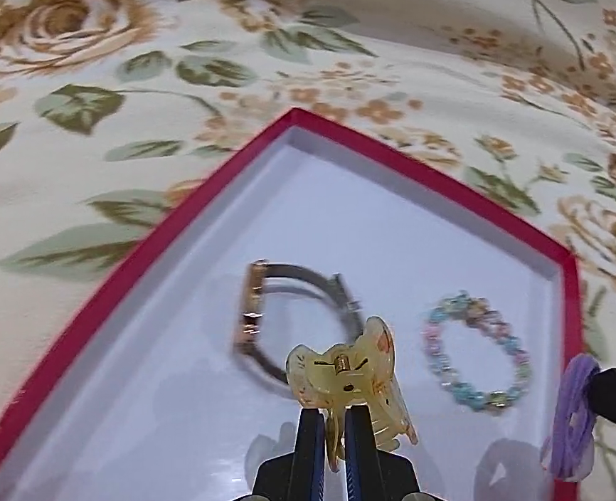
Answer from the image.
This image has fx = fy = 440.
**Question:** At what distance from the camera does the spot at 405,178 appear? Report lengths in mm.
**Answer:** 276

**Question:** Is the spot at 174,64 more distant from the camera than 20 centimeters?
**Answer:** yes

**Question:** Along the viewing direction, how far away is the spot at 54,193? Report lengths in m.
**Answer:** 0.238

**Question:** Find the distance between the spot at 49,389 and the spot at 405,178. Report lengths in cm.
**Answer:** 23.2

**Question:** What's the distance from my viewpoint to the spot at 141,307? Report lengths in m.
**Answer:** 0.183

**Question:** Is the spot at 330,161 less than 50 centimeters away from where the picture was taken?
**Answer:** yes

